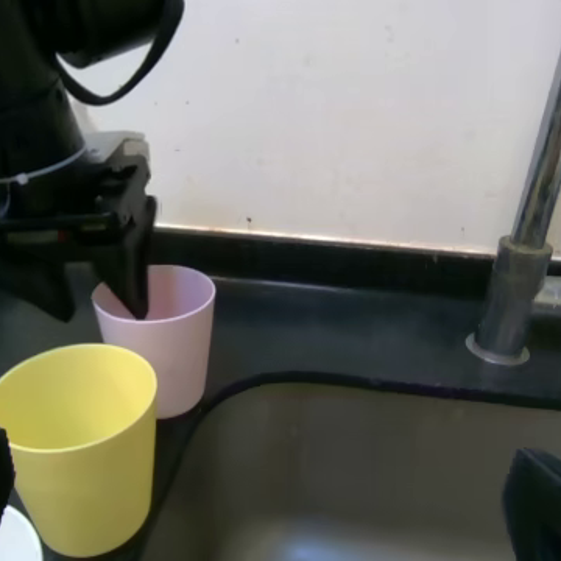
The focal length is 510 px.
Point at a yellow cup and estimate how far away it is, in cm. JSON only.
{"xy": [70, 399], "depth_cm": 26.8}
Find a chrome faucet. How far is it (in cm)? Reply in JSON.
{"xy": [521, 295], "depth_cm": 37.0}
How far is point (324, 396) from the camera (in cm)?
37.7
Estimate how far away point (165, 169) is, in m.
0.49
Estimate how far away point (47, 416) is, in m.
0.26
